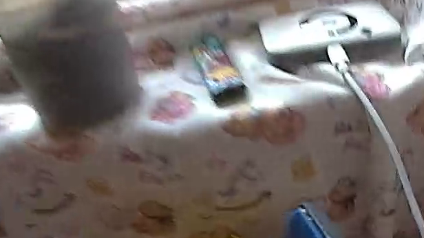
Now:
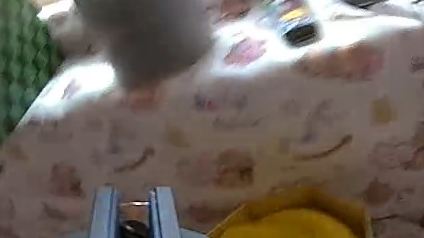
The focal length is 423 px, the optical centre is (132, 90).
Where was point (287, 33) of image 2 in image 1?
[216, 93]
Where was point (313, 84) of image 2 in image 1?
[238, 144]
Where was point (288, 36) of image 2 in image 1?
[216, 96]
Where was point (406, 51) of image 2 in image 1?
[330, 117]
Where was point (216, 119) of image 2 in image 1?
[140, 171]
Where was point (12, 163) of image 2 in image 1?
out of view
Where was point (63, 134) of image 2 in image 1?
out of view
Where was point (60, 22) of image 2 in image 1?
out of view
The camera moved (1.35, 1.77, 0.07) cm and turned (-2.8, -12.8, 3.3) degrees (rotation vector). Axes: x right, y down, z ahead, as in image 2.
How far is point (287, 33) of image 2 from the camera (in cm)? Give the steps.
In image 1: (216, 93)
Lens distortion: too large to triangulate
Depth by eye ≈ 23.0 cm
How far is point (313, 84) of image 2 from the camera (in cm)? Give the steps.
In image 1: (238, 144)
Lens distortion: too large to triangulate
Depth by eye ≈ 21.6 cm
